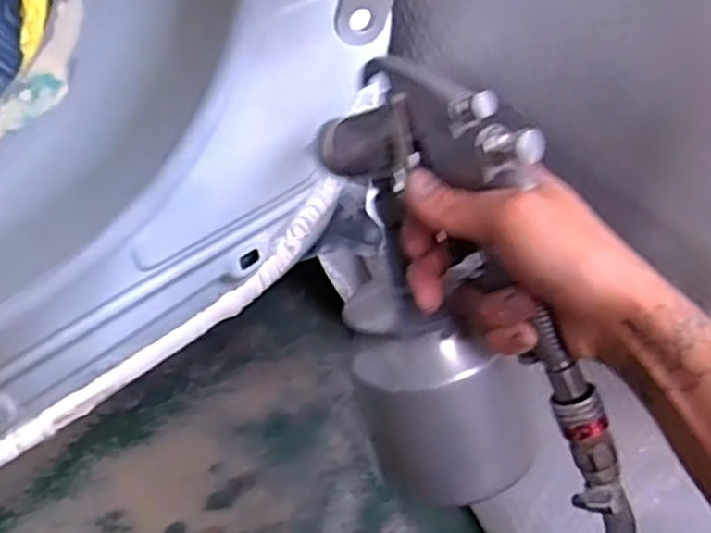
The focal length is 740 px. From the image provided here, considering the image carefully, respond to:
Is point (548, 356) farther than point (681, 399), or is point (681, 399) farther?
point (548, 356)

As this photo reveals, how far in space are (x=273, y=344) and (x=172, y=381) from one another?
0.408 ft

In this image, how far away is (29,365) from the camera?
415 mm

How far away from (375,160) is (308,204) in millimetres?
137

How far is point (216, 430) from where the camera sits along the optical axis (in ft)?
2.63

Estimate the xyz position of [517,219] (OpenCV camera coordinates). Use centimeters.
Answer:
(7.0, -2.0, 31.8)

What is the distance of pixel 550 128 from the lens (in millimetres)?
615

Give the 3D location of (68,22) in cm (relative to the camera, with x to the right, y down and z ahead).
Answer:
(-15.6, -13.2, 40.4)

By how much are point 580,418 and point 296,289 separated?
61.0 centimetres

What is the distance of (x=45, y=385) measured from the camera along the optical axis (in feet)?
1.42

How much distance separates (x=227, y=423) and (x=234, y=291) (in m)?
0.34

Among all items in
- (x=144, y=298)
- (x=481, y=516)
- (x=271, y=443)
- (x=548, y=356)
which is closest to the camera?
(x=548, y=356)

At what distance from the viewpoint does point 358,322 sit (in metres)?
0.42

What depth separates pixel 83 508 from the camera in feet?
2.37

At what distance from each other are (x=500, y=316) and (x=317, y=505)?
1.426 ft

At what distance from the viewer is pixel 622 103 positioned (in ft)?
1.84

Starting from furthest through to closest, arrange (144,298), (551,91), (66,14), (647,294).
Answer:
(551,91)
(144,298)
(66,14)
(647,294)

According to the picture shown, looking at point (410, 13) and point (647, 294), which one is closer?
point (647, 294)

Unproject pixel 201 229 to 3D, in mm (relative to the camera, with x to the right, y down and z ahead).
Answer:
(-93, -22, 445)

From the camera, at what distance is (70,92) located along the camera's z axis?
42.0 centimetres

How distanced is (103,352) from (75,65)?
0.17 meters

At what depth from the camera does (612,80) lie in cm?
55.8

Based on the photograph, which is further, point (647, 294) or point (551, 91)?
point (551, 91)
